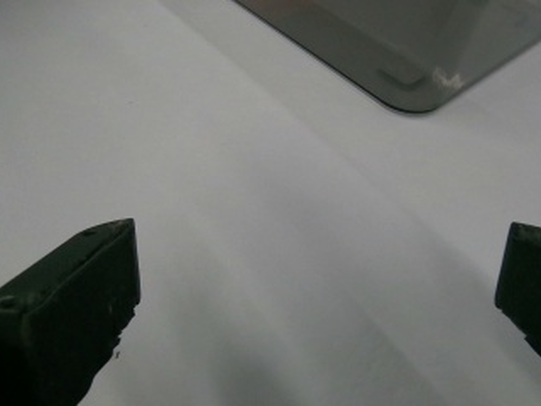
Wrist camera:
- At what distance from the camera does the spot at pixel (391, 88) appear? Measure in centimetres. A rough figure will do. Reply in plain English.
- Depth: 20 centimetres.
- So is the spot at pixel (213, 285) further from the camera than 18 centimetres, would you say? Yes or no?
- no
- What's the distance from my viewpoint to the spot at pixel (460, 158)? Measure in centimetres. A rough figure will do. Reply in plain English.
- It's about 17 centimetres away.
